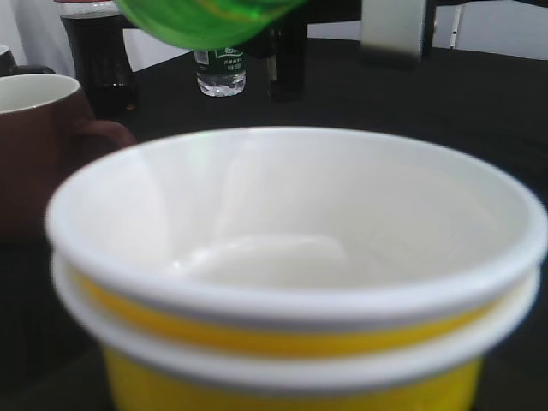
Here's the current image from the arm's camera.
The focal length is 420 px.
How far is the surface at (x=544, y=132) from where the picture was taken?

387 mm from the camera.

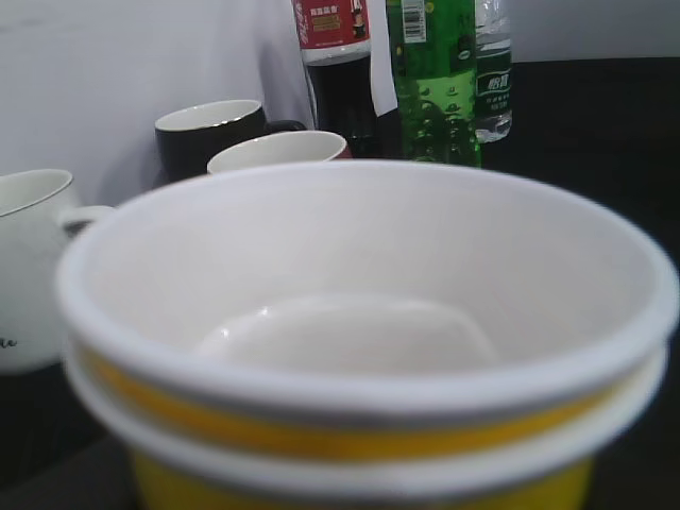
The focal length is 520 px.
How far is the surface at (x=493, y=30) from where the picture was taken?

439 mm from the camera.

